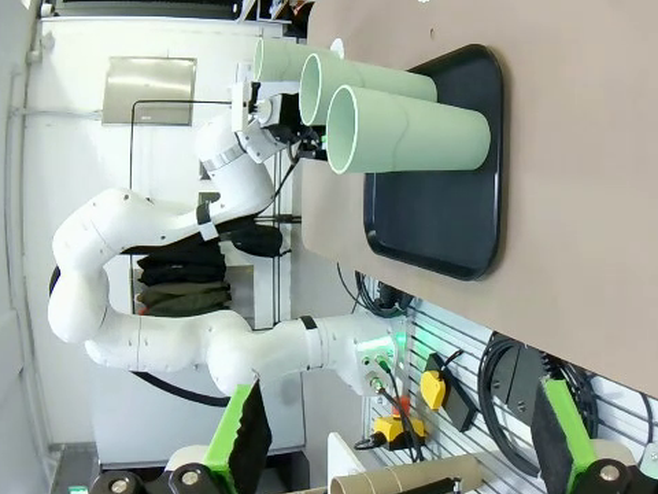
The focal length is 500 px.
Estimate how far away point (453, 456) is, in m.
0.812
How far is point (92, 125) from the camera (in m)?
3.691
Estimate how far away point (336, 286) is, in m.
3.463
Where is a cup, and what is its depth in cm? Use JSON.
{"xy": [380, 132], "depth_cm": 44.8}
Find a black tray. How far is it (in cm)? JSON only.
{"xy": [429, 220], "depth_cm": 63.8}
